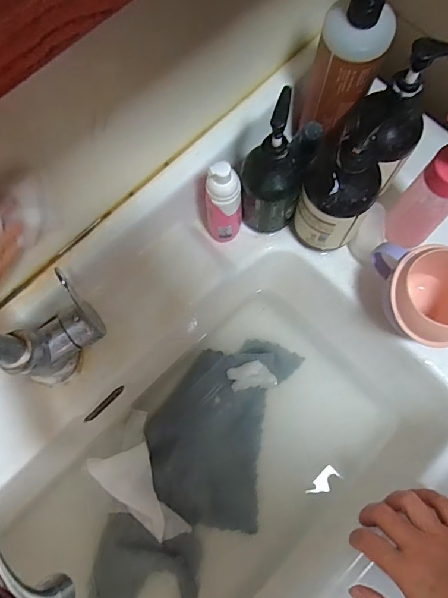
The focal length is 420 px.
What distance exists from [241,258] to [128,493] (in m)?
0.31

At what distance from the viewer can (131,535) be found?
1.672 feet

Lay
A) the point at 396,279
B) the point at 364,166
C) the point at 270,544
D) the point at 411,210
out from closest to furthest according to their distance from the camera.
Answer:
1. the point at 364,166
2. the point at 396,279
3. the point at 411,210
4. the point at 270,544

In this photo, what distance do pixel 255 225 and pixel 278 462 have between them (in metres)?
0.32

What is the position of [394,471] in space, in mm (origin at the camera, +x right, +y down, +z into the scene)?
(208, 209, 510)

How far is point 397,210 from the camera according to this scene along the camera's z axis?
18.70 inches

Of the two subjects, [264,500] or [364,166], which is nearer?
[364,166]

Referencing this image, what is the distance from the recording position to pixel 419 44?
1.071ft

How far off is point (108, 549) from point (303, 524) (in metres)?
0.24

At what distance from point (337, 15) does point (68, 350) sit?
38.9cm

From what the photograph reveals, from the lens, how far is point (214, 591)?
1.653 feet

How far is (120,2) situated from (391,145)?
13.21 inches

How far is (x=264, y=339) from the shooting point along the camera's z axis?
591 mm

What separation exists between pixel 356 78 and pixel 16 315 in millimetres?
398

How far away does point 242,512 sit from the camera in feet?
1.74

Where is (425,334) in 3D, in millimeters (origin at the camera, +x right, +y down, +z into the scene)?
(197, 35, 410)

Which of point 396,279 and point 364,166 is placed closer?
point 364,166

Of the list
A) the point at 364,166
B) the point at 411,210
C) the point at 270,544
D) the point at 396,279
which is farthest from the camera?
the point at 270,544

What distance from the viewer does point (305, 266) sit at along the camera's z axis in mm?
526

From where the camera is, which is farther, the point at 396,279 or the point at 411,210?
the point at 411,210

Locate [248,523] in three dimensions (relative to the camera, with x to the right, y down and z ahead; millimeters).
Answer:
(31, 284, 531)

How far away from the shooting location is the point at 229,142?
1.524 feet

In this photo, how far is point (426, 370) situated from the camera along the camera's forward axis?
47.6 centimetres
